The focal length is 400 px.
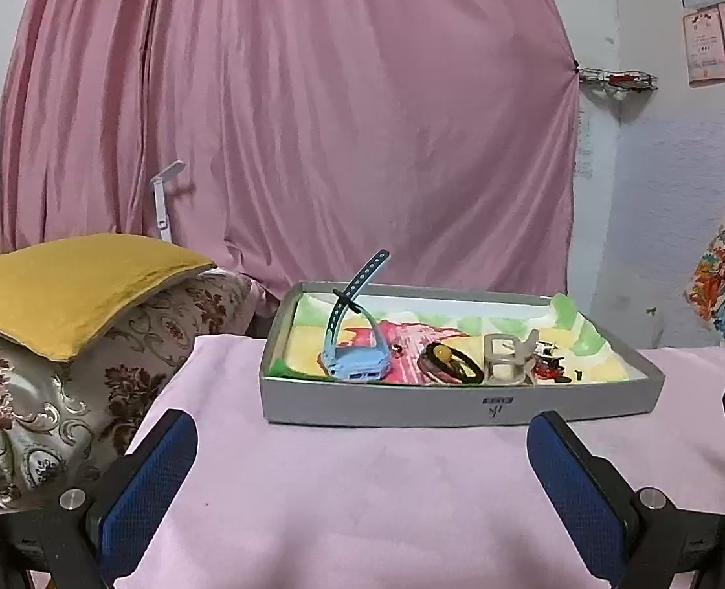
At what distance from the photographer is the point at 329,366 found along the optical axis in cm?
31.9

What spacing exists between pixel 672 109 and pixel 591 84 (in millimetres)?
373

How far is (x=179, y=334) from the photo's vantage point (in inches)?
27.51

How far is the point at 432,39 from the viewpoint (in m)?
1.159

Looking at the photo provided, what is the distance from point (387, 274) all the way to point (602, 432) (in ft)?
3.956

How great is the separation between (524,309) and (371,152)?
96.3 centimetres

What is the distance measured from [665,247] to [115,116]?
2064 mm

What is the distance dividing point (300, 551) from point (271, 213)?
1301 millimetres

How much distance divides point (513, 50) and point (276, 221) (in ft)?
3.499

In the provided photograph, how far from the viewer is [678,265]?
3.336 feet

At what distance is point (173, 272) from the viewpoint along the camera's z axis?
73.6 cm

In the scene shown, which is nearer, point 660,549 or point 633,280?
point 660,549

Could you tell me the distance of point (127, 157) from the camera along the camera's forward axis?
1255mm

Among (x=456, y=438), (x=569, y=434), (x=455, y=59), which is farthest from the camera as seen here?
(x=455, y=59)

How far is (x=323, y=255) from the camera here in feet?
4.672

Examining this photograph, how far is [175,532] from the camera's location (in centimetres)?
16.3

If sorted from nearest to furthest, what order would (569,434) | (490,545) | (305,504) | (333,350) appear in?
(569,434) < (490,545) < (305,504) < (333,350)

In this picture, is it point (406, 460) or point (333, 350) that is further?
point (333, 350)

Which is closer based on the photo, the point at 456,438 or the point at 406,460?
the point at 406,460

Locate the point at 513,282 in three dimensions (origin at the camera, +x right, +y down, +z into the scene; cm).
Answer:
(57.4, -4.7, 144.8)

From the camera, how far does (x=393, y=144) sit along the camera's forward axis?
1293 mm

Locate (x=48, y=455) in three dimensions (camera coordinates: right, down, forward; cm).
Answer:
(-38.5, 19.5, 34.4)

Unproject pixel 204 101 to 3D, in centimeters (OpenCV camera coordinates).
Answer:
(-56.2, -69.2, 122.6)
